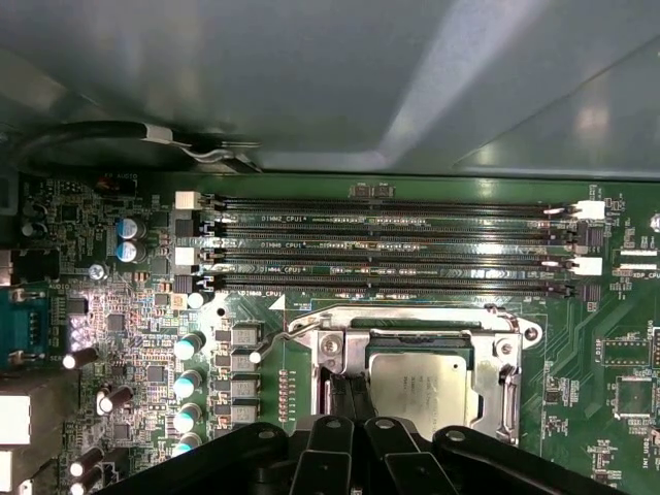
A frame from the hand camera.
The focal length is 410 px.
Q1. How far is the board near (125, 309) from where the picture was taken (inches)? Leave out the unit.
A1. 6.6

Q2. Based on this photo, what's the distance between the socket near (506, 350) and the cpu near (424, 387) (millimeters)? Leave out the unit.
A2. 37

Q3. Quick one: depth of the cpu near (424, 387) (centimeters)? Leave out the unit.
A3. 16.1

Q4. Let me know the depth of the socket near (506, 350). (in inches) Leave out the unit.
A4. 6.4

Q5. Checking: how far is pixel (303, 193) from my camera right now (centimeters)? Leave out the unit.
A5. 16.6

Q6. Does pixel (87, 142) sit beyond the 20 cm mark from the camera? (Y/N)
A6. N.

